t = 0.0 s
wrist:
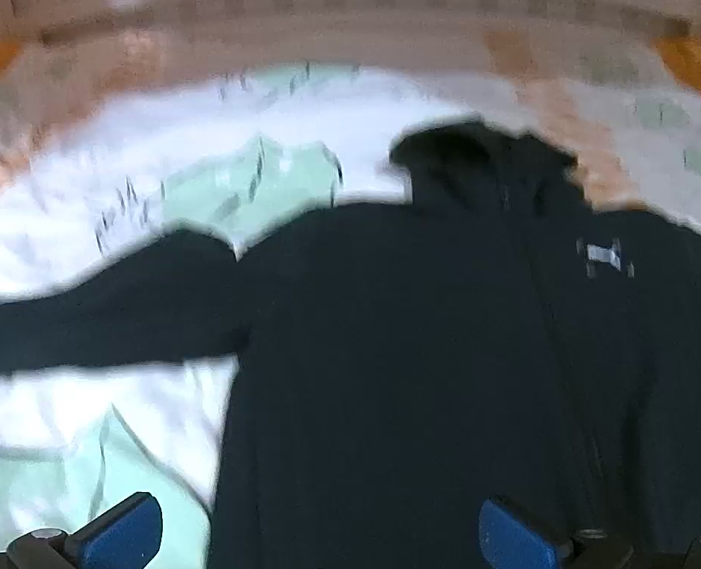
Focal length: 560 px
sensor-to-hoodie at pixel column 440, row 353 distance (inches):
14.8
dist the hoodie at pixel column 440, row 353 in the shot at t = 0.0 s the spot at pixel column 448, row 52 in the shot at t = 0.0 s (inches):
35.3
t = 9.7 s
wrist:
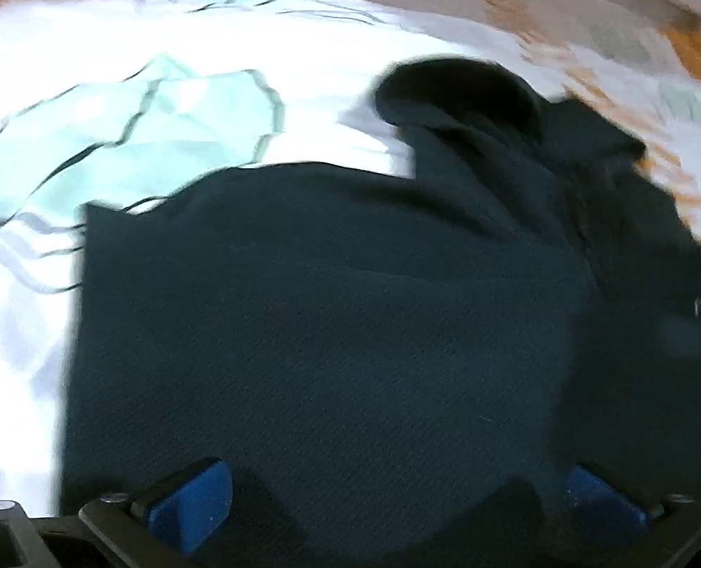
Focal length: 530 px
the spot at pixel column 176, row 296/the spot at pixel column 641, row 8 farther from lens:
spot at pixel column 641, row 8
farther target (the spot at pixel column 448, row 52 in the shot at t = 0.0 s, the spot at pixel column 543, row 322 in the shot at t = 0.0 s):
spot at pixel column 448, row 52 in the shot at t = 0.0 s
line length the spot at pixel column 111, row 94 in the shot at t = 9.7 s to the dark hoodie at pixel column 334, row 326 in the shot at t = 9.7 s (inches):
11.6
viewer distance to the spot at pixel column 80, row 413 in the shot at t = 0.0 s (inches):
13.8
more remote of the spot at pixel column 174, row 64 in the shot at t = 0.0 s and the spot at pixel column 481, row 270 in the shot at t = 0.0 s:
spot at pixel column 174, row 64 in the shot at t = 0.0 s
